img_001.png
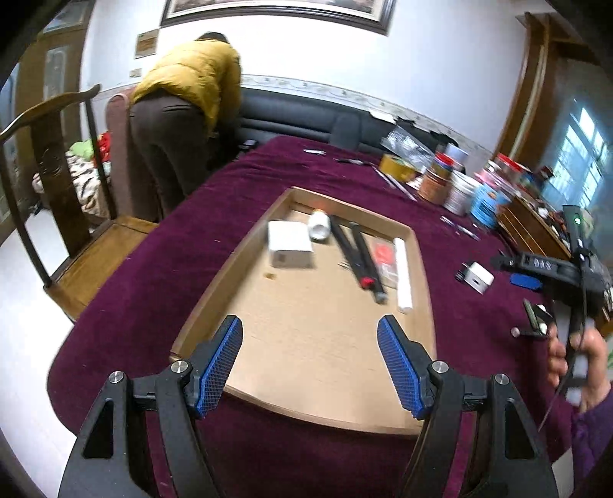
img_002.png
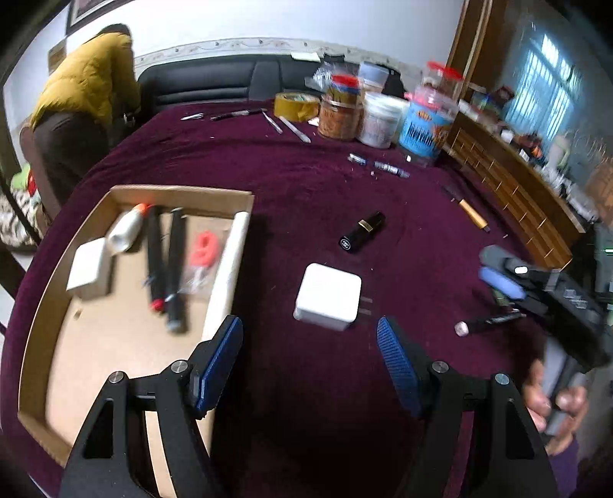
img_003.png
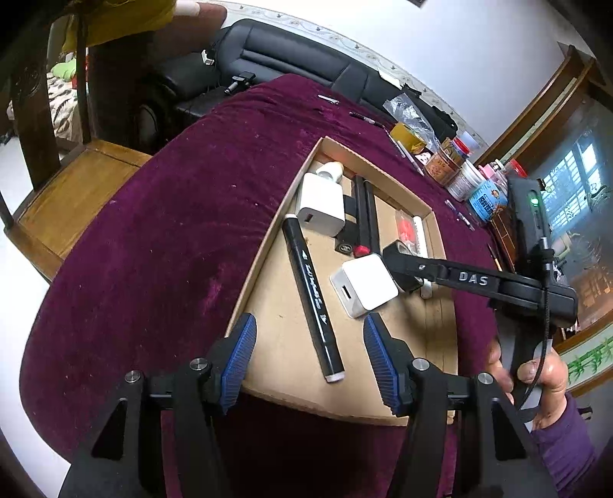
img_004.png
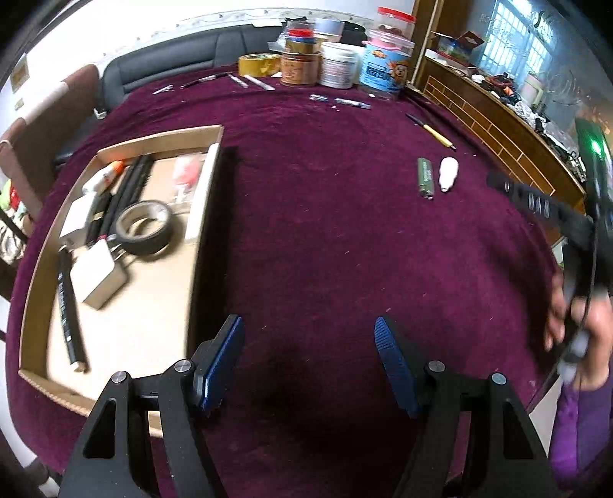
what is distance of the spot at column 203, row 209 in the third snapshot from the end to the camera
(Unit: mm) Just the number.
240

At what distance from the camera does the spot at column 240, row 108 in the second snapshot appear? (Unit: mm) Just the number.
487

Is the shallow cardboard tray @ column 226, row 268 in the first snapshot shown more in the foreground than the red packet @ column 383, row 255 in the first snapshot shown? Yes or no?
yes

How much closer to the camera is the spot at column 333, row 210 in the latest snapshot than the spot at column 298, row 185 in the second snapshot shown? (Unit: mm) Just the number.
85

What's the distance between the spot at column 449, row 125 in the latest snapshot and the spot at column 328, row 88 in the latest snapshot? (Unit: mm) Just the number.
273

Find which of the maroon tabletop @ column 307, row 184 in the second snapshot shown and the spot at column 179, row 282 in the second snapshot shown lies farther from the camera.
maroon tabletop @ column 307, row 184 in the second snapshot shown

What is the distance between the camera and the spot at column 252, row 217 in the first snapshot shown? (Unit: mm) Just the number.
332

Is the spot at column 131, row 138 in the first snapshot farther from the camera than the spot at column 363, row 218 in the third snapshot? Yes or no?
yes

